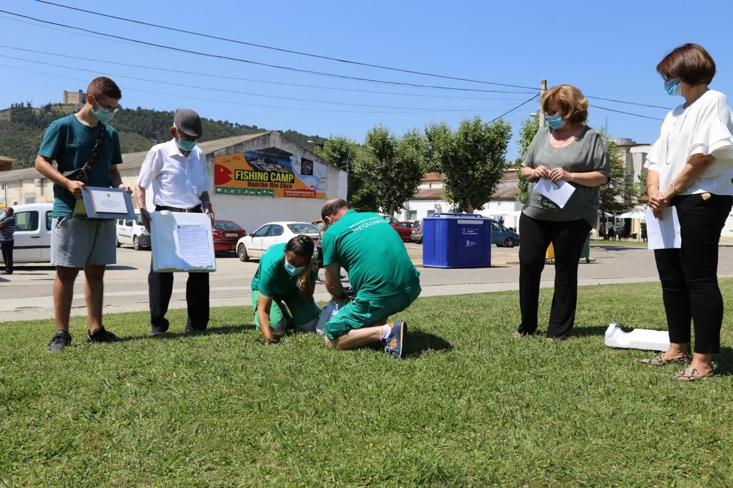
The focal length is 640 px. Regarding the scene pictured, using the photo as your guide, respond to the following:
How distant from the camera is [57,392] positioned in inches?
137

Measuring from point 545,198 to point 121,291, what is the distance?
8927 mm

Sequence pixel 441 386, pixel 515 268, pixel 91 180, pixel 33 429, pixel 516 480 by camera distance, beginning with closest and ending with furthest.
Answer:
pixel 516 480
pixel 33 429
pixel 441 386
pixel 91 180
pixel 515 268

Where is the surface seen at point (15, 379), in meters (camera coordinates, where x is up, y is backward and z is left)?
(-0.78, -3.70, 2.02)

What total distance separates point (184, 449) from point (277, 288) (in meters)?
2.57

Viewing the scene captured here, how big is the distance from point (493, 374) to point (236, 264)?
1768 cm

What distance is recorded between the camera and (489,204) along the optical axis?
206ft

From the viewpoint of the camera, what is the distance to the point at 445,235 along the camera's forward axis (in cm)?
1939

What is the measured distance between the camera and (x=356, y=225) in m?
4.54

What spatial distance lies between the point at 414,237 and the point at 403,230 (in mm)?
912

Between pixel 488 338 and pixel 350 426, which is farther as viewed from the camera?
pixel 488 338

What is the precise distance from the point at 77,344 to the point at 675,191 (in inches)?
170

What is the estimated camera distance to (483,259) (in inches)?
798

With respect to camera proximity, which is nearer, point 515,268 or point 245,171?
point 515,268

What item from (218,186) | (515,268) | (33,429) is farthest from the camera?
(218,186)

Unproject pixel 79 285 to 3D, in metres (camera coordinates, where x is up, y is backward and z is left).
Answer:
(-0.79, -12.37, 5.51)

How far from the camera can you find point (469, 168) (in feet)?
128

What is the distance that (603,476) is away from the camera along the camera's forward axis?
2.52 m

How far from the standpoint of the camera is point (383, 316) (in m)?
4.59

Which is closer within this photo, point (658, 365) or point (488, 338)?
point (658, 365)

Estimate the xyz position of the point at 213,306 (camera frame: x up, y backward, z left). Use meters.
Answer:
(-0.90, -9.24, 2.20)

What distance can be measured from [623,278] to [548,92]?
37.8 ft

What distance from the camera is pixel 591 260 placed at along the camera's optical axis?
2427cm
